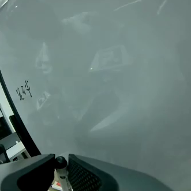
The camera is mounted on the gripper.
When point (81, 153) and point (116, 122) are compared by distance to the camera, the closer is point (116, 122).
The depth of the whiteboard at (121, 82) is 86 mm.
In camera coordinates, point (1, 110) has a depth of 1227 mm.
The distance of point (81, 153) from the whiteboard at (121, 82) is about 113 mm.
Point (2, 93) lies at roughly 1326 mm from the camera.
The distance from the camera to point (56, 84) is 102 mm.
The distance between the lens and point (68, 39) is 87 mm.
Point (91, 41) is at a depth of 84 mm.
